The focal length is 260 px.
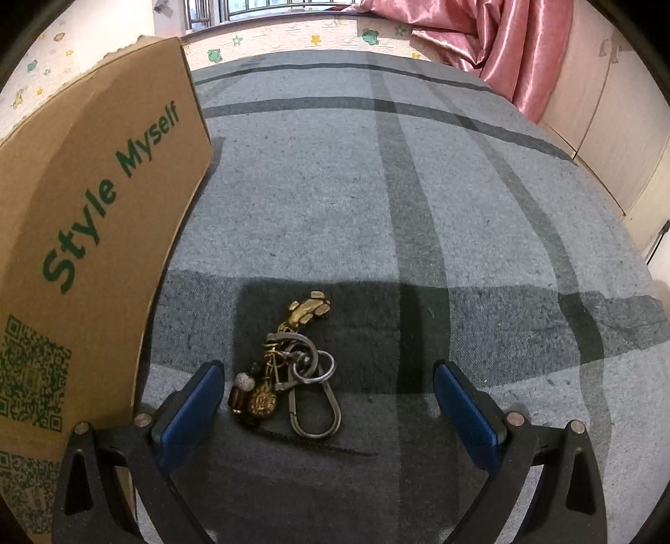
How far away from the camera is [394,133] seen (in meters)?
0.214

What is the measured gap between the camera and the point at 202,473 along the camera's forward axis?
76 mm

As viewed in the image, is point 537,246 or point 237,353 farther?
point 537,246

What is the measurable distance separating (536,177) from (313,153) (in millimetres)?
235

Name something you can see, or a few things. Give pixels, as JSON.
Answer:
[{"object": "pink curtain", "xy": [494, 37]}]

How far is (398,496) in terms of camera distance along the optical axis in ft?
0.238

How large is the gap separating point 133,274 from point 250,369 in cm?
7.2

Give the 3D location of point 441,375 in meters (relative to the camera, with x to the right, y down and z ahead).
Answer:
(0.044, 0.034, 0.091)

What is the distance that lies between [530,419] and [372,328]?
0.090 meters

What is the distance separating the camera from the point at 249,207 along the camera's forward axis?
0.152 metres

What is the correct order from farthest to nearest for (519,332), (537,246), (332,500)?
(537,246)
(519,332)
(332,500)

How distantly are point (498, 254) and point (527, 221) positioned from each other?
0.199 ft

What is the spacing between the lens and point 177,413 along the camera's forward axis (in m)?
0.066

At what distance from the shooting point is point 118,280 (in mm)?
84

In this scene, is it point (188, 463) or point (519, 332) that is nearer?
point (188, 463)

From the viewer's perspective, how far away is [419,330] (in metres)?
0.108

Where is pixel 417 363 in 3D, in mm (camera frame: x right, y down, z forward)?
(36, 30, 101)

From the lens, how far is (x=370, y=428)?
89 millimetres
